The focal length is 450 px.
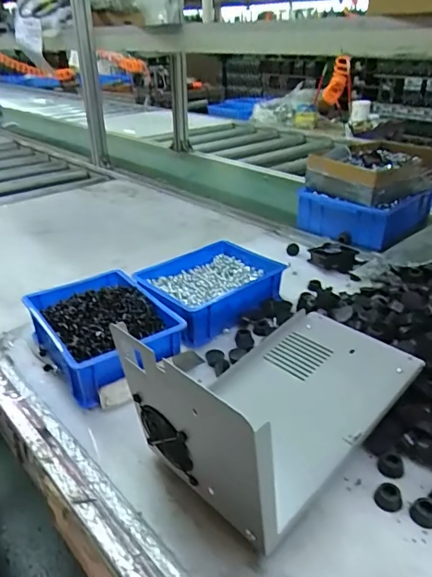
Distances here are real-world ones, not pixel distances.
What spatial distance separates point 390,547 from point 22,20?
1.500 m

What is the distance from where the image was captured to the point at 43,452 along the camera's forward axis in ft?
1.510

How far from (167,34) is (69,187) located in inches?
20.79

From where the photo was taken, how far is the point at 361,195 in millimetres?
842

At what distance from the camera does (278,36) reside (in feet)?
3.068

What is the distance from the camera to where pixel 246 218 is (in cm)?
105.1

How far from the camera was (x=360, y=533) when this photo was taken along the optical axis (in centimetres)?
38.2

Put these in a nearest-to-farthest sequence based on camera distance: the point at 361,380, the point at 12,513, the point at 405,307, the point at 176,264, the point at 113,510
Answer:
the point at 113,510
the point at 361,380
the point at 405,307
the point at 176,264
the point at 12,513

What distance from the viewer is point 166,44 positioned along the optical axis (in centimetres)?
102.9

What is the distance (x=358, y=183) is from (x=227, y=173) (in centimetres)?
58.2

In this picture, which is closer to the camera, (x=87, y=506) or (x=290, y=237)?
(x=87, y=506)

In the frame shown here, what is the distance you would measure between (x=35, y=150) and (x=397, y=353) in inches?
61.45

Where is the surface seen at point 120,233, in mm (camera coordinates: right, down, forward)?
(-207, -119, 986)

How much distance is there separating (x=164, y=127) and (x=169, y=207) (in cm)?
143.6

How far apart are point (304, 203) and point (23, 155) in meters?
1.208

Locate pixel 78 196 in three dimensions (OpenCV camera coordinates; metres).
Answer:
(-0.379, -0.254, 1.249)

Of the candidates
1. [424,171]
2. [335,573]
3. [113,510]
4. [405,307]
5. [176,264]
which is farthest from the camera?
[424,171]

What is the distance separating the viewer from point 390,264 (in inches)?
27.39

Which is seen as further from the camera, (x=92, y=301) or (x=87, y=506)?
(x=92, y=301)

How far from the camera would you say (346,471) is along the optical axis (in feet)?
1.412

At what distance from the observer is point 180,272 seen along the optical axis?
0.713 metres

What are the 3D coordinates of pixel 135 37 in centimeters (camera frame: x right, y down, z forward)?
(-18.4, -57.5, 103.8)

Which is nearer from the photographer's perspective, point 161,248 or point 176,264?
point 176,264
